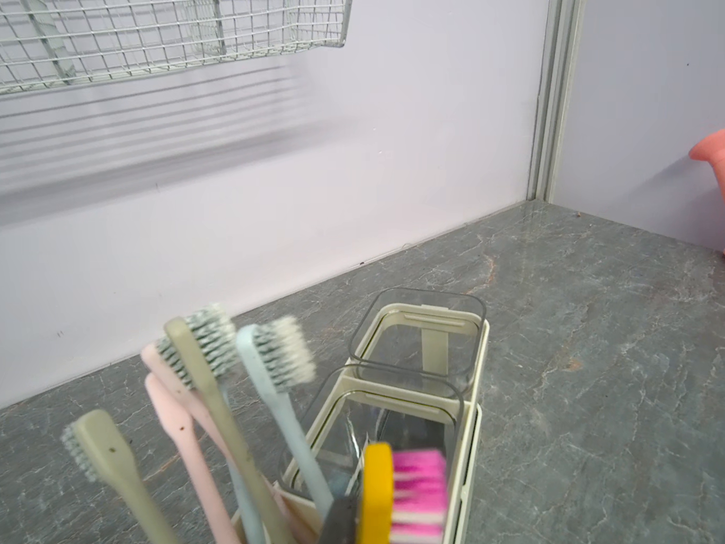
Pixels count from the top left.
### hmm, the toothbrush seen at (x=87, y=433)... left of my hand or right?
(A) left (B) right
A

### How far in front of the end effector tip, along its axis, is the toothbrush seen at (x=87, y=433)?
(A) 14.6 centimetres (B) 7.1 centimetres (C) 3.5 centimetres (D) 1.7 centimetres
D

